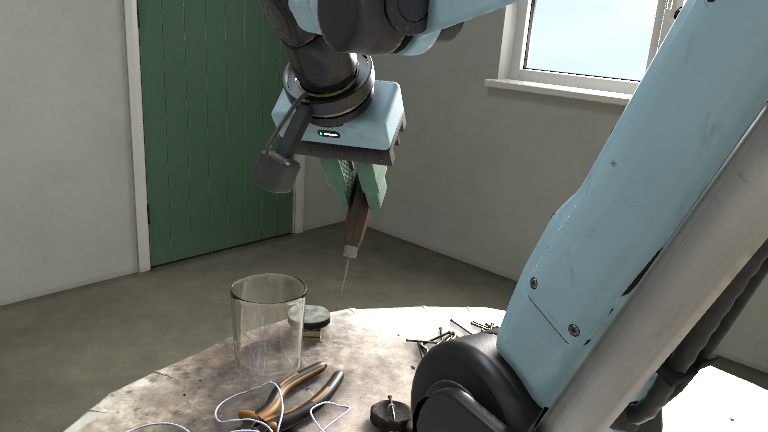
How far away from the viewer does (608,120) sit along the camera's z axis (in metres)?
2.408

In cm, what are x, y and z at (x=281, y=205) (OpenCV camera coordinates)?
(-52.1, -5.3, 314.8)

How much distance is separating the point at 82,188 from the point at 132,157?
0.737ft

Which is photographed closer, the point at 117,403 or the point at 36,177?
the point at 117,403

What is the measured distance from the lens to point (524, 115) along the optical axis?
8.710 feet

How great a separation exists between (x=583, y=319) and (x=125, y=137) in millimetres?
2543

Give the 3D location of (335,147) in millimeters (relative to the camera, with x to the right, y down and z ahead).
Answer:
(-39, -56, 504)

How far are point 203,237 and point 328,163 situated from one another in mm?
2446

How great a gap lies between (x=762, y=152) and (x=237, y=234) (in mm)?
2982

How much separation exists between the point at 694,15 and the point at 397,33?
179 millimetres

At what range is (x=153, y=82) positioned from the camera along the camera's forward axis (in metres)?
2.496

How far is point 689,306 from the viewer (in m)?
0.133

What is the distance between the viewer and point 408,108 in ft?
10.143

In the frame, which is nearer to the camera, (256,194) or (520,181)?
(520,181)

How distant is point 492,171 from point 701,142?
2694 millimetres

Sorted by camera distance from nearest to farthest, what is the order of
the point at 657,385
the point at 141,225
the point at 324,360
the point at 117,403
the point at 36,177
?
the point at 657,385 < the point at 117,403 < the point at 324,360 < the point at 36,177 < the point at 141,225

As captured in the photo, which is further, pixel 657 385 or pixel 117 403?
pixel 117 403

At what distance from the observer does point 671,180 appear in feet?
0.553

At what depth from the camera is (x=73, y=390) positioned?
1.816 metres

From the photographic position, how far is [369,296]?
256.9 cm

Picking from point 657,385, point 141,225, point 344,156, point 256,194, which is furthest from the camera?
point 256,194

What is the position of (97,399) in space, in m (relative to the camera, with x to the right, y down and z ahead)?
(-0.824, 0.528, 1.782)

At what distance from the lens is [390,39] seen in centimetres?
31.9
